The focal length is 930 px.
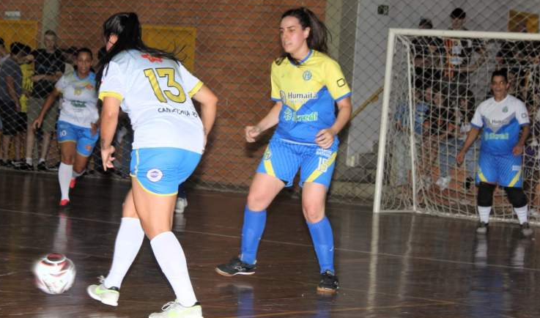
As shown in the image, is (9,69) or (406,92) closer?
(406,92)

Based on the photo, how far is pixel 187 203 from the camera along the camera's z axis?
12.4 meters

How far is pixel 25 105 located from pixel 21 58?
88cm

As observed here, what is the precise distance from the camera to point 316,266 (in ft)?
24.9

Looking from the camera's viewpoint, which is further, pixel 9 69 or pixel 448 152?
pixel 9 69

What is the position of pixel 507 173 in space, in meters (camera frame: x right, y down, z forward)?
(2.90, 0.17, 11.37)

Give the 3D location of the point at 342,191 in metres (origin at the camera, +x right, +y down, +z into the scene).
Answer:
(1.15, 0.52, 14.75)

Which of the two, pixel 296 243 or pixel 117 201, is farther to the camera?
pixel 117 201

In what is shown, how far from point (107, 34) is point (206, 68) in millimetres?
10962

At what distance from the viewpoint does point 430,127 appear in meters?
13.6

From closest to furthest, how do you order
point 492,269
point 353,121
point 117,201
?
1. point 492,269
2. point 117,201
3. point 353,121

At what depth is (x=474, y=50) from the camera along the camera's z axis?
1416cm

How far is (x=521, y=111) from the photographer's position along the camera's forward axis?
11161mm

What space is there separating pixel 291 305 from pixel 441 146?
8.41m

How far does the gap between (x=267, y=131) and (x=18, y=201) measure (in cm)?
504

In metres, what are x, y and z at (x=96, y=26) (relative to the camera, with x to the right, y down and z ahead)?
(-3.24, -2.47, 17.27)

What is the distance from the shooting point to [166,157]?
4953 mm

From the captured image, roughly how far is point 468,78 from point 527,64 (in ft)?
3.52

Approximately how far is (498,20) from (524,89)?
18.9 ft

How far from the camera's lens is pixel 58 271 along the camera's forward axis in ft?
17.8

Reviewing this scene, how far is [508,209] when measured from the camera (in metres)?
13.8

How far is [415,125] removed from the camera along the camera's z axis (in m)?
13.5

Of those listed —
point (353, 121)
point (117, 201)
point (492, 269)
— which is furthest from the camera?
point (353, 121)
